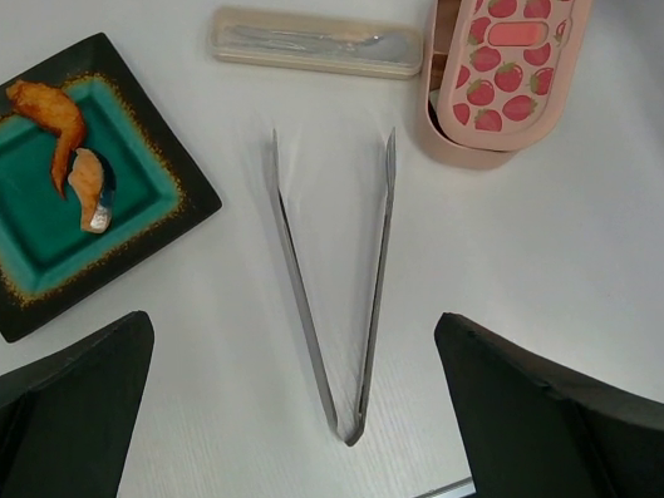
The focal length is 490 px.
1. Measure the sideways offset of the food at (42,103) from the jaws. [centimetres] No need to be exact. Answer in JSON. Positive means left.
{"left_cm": 23}
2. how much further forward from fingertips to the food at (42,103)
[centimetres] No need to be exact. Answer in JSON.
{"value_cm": 29}
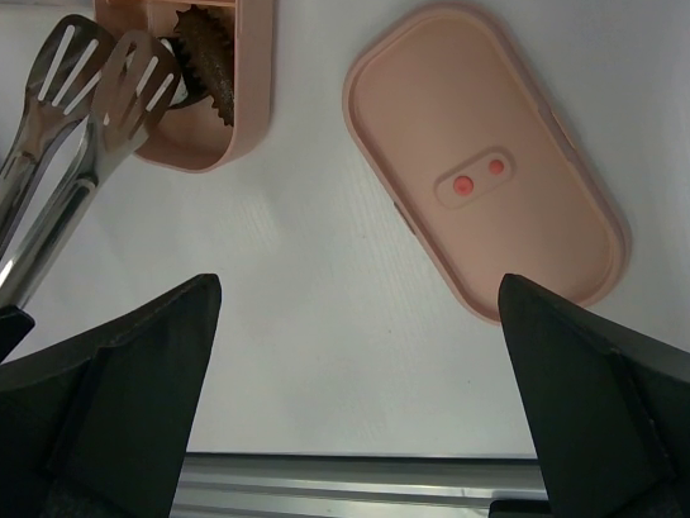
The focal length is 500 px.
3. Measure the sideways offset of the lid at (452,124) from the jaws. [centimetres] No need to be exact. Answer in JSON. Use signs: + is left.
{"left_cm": -5}
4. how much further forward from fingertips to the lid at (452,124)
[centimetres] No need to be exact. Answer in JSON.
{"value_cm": 13}
